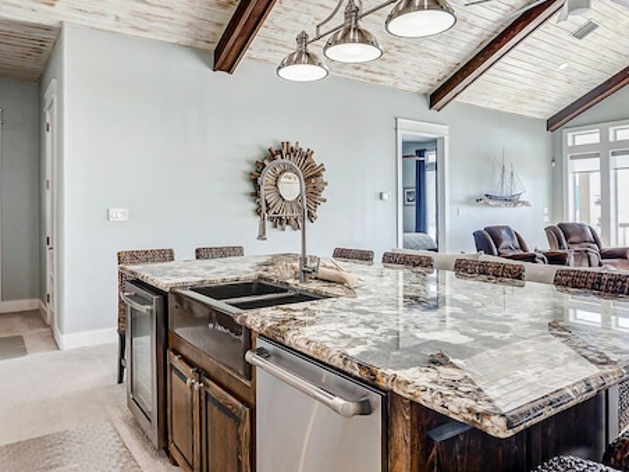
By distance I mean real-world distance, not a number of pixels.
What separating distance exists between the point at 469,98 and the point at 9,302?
6988mm

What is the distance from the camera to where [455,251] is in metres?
7.44

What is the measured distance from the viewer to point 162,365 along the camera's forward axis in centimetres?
212

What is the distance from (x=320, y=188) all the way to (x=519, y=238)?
3406 mm

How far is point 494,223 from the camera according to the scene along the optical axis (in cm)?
793

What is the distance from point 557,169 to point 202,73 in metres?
6.91

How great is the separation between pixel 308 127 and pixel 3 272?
163 inches

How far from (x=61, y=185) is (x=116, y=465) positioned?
9.25ft

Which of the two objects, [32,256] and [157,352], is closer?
[157,352]

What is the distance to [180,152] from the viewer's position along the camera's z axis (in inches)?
185

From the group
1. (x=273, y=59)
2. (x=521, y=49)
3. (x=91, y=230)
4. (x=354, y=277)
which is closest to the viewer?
(x=354, y=277)

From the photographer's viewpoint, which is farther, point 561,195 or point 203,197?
point 561,195

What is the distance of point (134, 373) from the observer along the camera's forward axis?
2.54 m

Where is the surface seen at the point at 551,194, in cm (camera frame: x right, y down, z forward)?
(446, -79, 879)

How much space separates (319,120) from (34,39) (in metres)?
3.05

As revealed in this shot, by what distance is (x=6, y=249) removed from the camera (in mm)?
5746

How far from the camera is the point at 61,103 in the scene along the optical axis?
4141 millimetres

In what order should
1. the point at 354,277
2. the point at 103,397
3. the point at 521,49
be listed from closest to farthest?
the point at 354,277 → the point at 103,397 → the point at 521,49

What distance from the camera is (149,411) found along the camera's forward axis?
90.7 inches

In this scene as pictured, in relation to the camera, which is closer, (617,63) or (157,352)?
(157,352)

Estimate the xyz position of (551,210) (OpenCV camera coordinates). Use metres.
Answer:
(4.46, -0.47, 8.79)

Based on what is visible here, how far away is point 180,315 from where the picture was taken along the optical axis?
6.47 ft

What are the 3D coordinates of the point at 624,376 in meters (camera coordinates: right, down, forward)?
(0.59, 0.27, 0.89)
